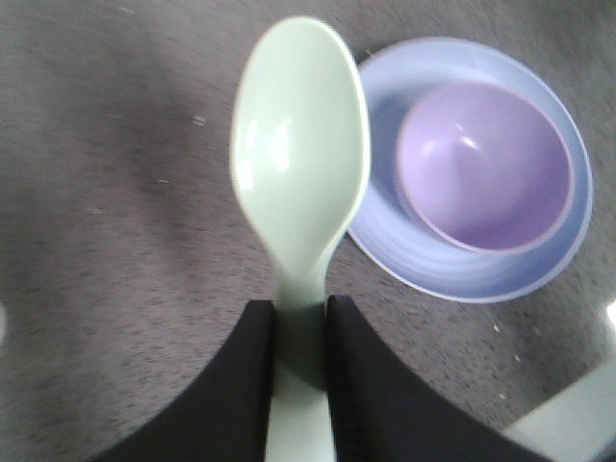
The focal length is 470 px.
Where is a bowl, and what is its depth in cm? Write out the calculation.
Pixel: (484, 166)
Endpoints: (396, 167), (572, 167)
Size in the image = 572 − 396 = 176 px
Physical size ≈ 13.5 cm
Depth = focal length × physical size ÷ size in the image = 470 × 13.5 ÷ 176 = 36.1 cm
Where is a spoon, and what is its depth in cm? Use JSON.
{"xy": [300, 137], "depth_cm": 13.8}
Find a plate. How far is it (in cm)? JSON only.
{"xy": [409, 67], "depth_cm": 40.1}
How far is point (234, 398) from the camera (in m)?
0.074
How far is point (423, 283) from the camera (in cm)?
34.6
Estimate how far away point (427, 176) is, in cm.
38.4
